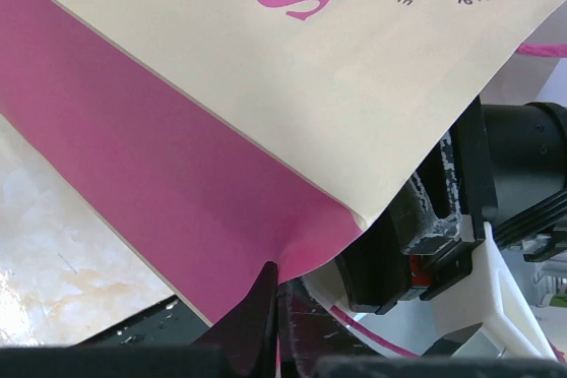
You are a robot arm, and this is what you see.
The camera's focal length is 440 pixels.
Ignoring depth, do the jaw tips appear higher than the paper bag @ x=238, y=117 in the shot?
no

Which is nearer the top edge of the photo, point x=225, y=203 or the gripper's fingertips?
point x=225, y=203

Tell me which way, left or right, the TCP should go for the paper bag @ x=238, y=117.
left

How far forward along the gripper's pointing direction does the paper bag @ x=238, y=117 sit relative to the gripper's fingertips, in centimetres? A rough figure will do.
1

